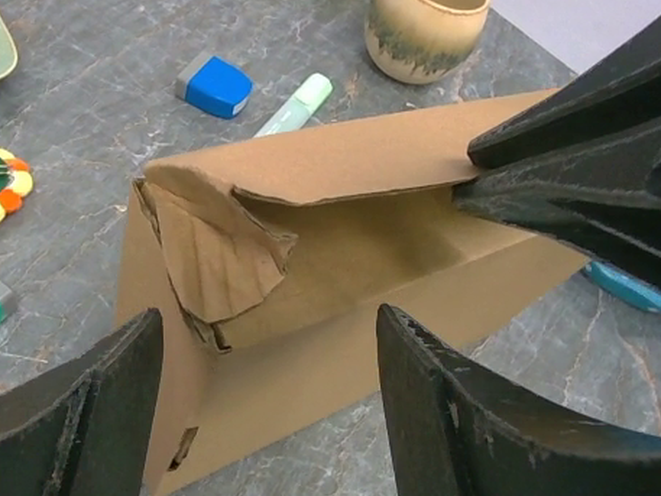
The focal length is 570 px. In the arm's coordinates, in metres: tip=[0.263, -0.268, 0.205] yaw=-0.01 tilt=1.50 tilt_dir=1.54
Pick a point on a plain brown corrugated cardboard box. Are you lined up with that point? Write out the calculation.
Plain brown corrugated cardboard box: pixel (269, 243)
Going straight down, the gripper lands at: (263, 335)
Gap right in the picture ≈ -0.001 m
Gap up in the picture ≈ 0.021 m
Picture right, in the arm's axes = (cos(yaw), sin(yaw)) = (cos(-0.01), sin(-0.01)) = (1.000, -0.010)
Picture up, in the arm's axes = (-sin(yaw), cos(yaw)) = (0.010, 1.000)
Move = gap right × picture right + gap up × picture up = -0.001 × (1.000, -0.010) + 0.021 × (0.010, 1.000) = (-0.001, 0.021) m
New position = tip + move = (0.263, -0.268) + (-0.001, 0.021) = (0.262, -0.247) m
Distance to move = √((-0.001)² + 0.021²) = 0.021 m
Lined up (within 0.02 m)? 0.021 ≥ 0.02, so no
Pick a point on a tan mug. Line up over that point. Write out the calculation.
Tan mug: pixel (430, 7)
Going straight down, the gripper lands at: (263, 335)
Gap right in the picture ≈ 0.152 m
Gap up in the picture ≈ 0.355 m
Picture right, in the arm's axes = (cos(yaw), sin(yaw)) = (cos(-0.01), sin(-0.01)) = (1.000, -0.010)
Picture up, in the arm's axes = (-sin(yaw), cos(yaw)) = (0.010, 1.000)
Move = gap right × picture right + gap up × picture up = 0.152 × (1.000, -0.010) + 0.355 × (0.010, 1.000) = (0.156, 0.353) m
New position = tip + move = (0.263, -0.268) + (0.156, 0.353) = (0.419, 0.085) m
Distance to move = √(0.156² + 0.353²) = 0.386 m
Already lined up (within 0.02 m)? 0.386 ≥ 0.02, so no
